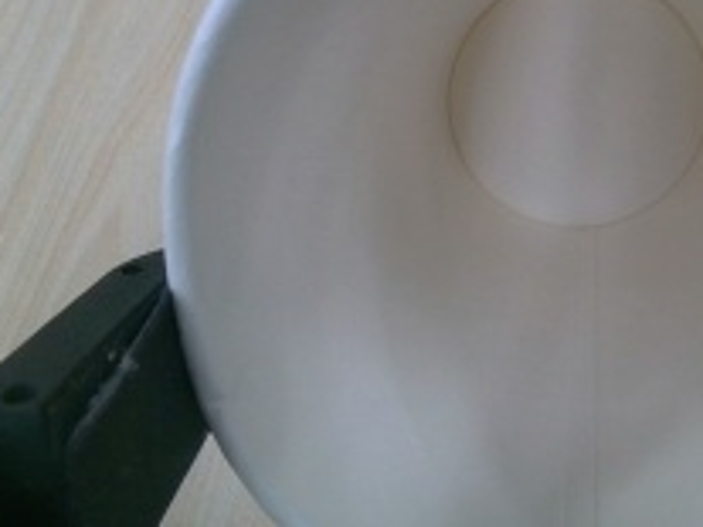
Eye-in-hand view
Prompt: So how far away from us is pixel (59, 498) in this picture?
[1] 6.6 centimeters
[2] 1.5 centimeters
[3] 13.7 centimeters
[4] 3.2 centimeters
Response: 1

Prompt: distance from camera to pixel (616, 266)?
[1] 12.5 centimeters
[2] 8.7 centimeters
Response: 1

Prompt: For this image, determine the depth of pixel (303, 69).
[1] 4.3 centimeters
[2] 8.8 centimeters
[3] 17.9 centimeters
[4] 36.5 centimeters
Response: 2

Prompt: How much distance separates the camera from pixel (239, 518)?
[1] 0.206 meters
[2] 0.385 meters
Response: 1

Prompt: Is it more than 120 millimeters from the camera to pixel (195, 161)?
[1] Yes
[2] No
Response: 2

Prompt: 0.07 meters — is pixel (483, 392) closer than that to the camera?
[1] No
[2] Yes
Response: 1

